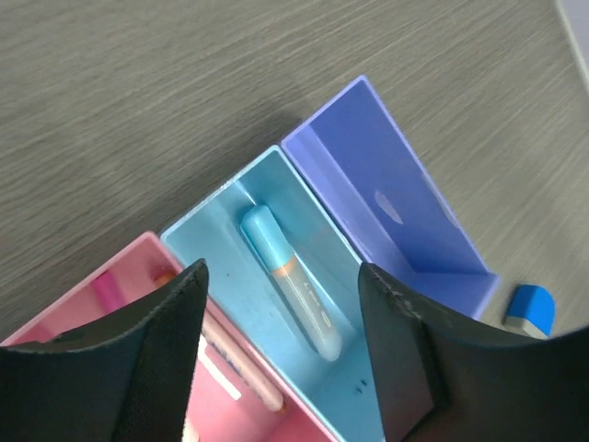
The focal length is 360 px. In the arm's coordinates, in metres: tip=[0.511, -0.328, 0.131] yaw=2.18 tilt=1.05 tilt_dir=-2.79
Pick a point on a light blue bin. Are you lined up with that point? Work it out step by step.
Light blue bin: pixel (317, 231)
Spot straight below the gripper: (227, 266)
Gap right in the picture ≈ 0.039 m
Gap up in the picture ≈ 0.021 m
Picture right, in the arm's axes = (cos(yaw), sin(yaw)) = (cos(2.18), sin(2.18)) = (-0.572, 0.820)
Picture up, in the arm's axes = (-sin(yaw), cos(yaw)) = (-0.820, -0.572)
Move = gap right · picture right + gap up · picture up = 0.039 · (-0.572, 0.820) + 0.021 · (-0.820, -0.572) = (-0.040, 0.020) m
New position = tip + move = (0.511, -0.328) + (-0.040, 0.020) = (0.471, -0.308) m
Length of the move = √((-0.040)² + 0.020²) = 0.045 m
Lined up (within 0.02 m)? 0.045 ≥ 0.02, so no
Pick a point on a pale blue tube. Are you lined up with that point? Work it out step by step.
Pale blue tube: pixel (290, 281)
Spot straight below the gripper: (227, 266)
Gap right in the picture ≈ 0.038 m
Gap up in the picture ≈ -0.009 m
Picture right, in the arm's axes = (cos(yaw), sin(yaw)) = (cos(2.18), sin(2.18)) = (-0.572, 0.820)
Picture up, in the arm's axes = (-sin(yaw), cos(yaw)) = (-0.820, -0.572)
Move = gap right · picture right + gap up · picture up = 0.038 · (-0.572, 0.820) + (-0.009) · (-0.820, -0.572) = (-0.014, 0.036) m
New position = tip + move = (0.511, -0.328) + (-0.014, 0.036) = (0.497, -0.292) m
Length of the move = √((-0.014)² + 0.036²) = 0.039 m
Lined up (within 0.02 m)? 0.039 ≥ 0.02, so no
